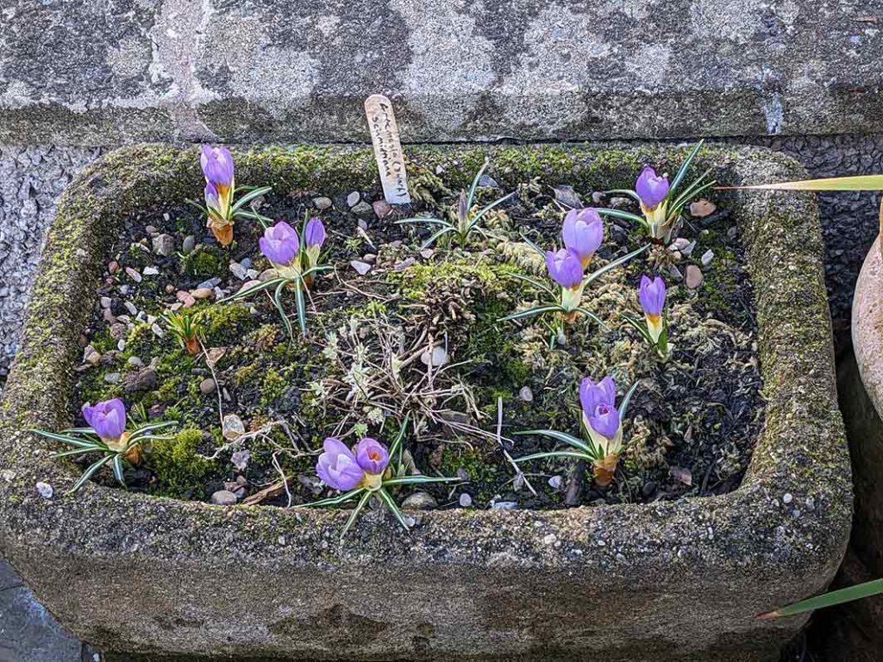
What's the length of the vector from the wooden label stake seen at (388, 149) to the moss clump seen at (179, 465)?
Around 27.8 centimetres.

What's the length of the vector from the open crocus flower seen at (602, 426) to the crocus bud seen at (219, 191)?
Around 33.8 centimetres.

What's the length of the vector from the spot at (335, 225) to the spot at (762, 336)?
Around 32.8 centimetres.

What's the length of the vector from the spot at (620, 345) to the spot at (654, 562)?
Around 18.0 centimetres.

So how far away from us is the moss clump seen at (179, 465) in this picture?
Its depth is about 101.8 centimetres.

